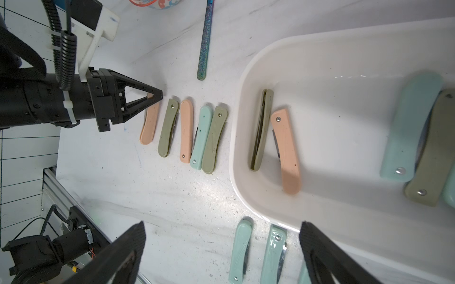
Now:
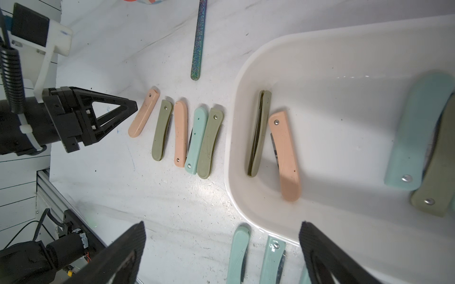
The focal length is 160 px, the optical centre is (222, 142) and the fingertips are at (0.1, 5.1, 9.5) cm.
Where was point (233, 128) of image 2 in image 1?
[237, 124]
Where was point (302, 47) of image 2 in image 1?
[304, 48]
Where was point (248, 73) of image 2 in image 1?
[252, 72]
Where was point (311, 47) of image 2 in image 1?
[312, 49]
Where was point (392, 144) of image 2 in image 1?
[387, 139]
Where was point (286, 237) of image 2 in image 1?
[288, 228]
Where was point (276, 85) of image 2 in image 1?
[278, 84]
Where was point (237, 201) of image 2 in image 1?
[242, 193]
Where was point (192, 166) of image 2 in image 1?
[197, 162]
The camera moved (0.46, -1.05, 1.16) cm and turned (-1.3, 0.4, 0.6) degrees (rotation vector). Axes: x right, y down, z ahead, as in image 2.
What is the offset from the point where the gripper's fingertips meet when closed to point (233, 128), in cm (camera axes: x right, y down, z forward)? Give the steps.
Match in image 1: (237, 124)
Lens distortion: small, but non-square pixels can throw off triangulation
Depth ~ 16.3 cm
Right of the camera = (x - centre x) * depth / focal length = (233 - 222) * 16.3 / 160 = 1.1 cm
Down from the camera = (y - centre y) * depth / focal length = (128 - 142) * 16.3 / 160 = -1.4 cm
Offset = (right, down, depth) - fingertips = (1.1, -1.4, 16.3) - (0.1, 5.1, 9.5) = (1.0, -6.5, 6.8) cm
Between the fingers? no
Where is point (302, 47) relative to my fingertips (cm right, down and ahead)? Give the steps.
Match in image 1: (304, 48)
Lens distortion: small
Without the rotation = (304, 48) rotated by (1.3, -0.4, -0.6) degrees = (303, 43)
Disparity in y = 43 - 47 = -4 px, too small to triangulate
Depth ~ 14.0 cm
Right of the camera ~ 7.1 cm
Down from the camera ~ -7.8 cm
Offset = (right, down, depth) - fingertips = (7.1, -7.8, 14.0) - (0.1, 5.1, 9.5) = (7.0, -12.9, 4.5) cm
Between the fingers? no
